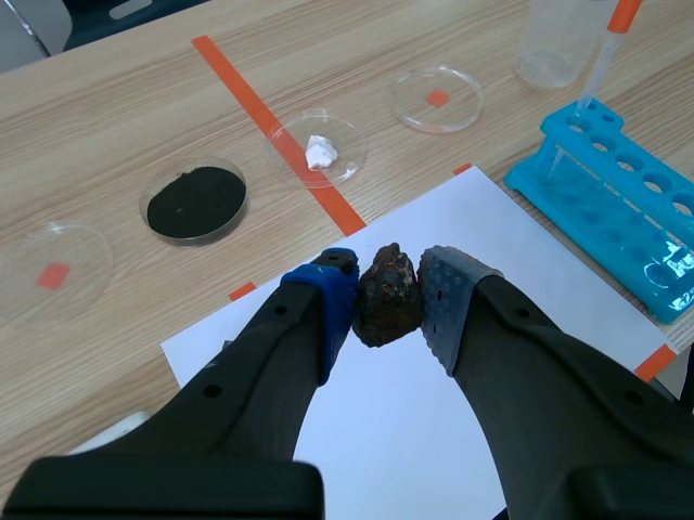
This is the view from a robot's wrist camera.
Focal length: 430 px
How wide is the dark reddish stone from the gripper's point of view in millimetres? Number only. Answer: 20
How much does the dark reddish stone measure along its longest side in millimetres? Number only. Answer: 32
